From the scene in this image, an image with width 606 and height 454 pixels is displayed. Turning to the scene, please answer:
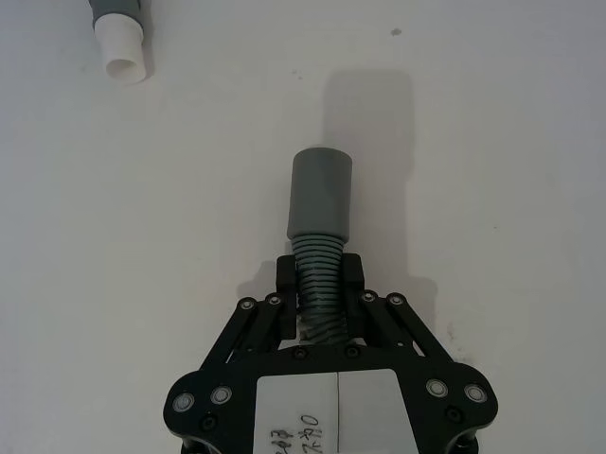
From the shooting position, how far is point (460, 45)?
0.185 metres

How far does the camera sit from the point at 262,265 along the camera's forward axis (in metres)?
0.183

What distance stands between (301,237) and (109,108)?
14.0cm

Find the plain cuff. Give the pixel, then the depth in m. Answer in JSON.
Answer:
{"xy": [321, 193], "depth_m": 0.175}

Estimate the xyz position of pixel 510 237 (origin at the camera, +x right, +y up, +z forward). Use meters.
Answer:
(0.093, -0.005, 0.164)

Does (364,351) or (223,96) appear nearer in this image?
(364,351)

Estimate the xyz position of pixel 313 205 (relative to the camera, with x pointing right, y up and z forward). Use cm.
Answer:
(0.6, 1.0, 17.4)

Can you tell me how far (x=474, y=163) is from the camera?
0.569ft

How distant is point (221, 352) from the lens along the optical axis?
13.3 cm

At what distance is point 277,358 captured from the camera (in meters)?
0.119

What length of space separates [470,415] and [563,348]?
81 mm

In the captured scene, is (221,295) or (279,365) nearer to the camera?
(279,365)

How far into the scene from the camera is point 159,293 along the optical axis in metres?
0.190

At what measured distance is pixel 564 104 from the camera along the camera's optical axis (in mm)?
171

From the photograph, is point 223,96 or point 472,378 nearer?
point 472,378

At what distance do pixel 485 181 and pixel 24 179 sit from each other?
0.250 meters

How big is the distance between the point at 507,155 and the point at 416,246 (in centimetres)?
6.0

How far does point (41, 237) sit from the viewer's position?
0.205 meters
